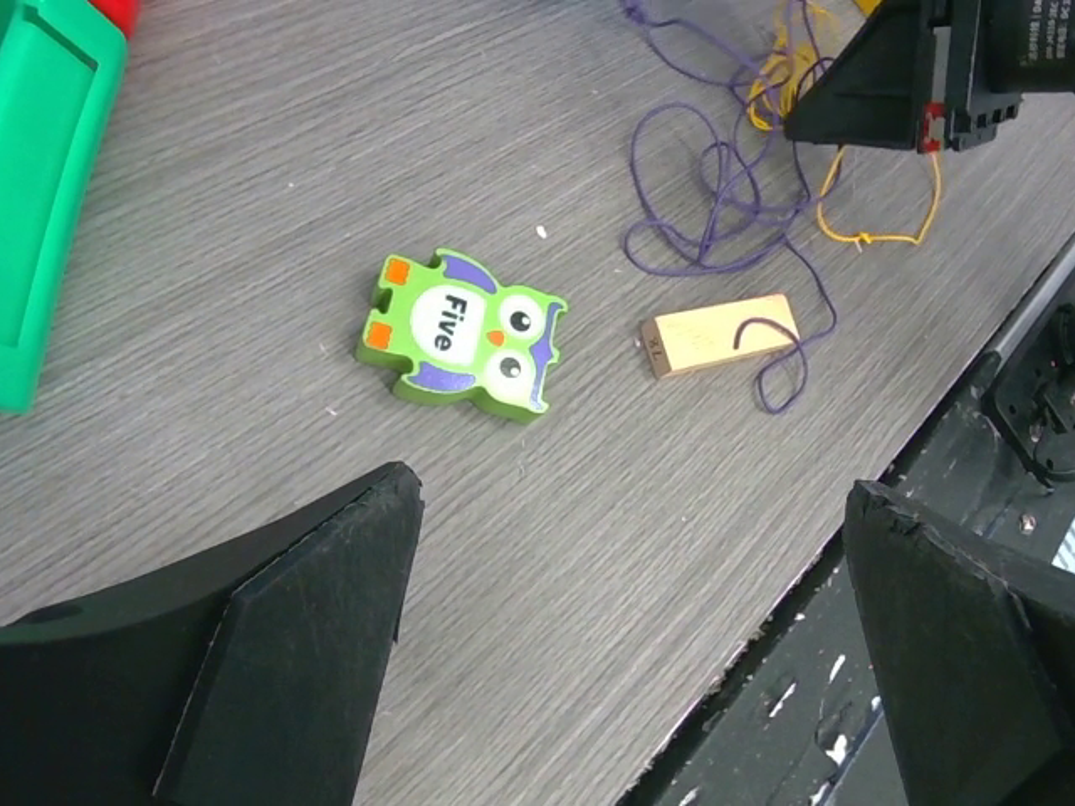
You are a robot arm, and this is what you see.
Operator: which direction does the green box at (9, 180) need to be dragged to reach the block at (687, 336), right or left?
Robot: Right.
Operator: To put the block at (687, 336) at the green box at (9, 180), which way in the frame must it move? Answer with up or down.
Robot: Up.
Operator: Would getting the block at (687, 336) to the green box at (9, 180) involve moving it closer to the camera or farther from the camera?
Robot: Closer.
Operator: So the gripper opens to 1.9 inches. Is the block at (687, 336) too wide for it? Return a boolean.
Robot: False
